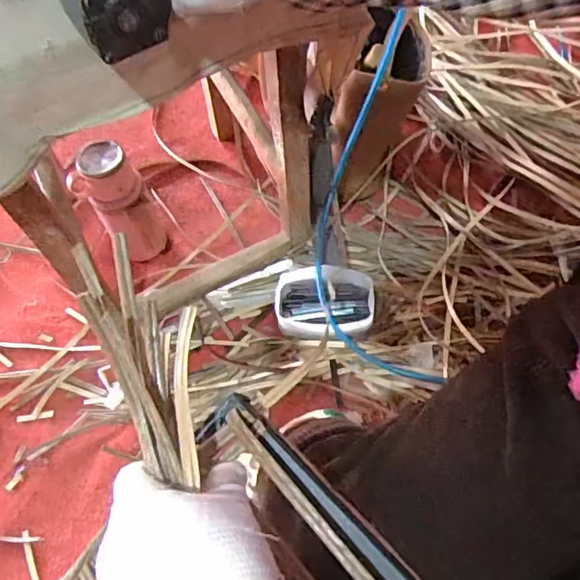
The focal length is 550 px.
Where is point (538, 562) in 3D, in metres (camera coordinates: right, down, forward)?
(0.141, 0.155, 0.311)

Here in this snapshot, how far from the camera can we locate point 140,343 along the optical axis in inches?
11.43

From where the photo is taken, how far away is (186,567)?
0.767ft

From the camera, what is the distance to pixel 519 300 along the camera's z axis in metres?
0.80

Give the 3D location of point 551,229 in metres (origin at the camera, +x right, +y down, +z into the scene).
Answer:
(0.396, -0.092, 0.828)

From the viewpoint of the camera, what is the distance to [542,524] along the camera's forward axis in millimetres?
314

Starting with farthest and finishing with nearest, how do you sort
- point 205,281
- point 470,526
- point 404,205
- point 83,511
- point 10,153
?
point 404,205 > point 205,281 > point 83,511 > point 10,153 > point 470,526

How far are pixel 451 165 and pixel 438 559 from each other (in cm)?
75.9

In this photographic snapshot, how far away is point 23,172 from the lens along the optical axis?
18.80 inches

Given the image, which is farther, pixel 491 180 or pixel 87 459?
pixel 491 180

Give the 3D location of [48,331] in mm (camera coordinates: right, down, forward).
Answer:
(-373, 65, 844)

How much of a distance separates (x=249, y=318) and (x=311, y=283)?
0.360ft

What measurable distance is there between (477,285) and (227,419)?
0.59 meters

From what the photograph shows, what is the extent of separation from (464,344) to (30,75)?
2.074ft

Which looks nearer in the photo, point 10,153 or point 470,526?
point 470,526

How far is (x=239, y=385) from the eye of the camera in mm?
782

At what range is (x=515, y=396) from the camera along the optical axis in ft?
1.12

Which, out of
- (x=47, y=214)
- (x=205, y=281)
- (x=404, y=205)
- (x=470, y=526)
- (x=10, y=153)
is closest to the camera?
(x=470, y=526)

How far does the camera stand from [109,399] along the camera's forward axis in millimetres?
786

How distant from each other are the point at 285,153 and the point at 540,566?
51.2 centimetres

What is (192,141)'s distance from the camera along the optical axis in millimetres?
1011

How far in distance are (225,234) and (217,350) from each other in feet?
0.68

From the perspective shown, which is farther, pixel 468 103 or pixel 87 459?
pixel 468 103
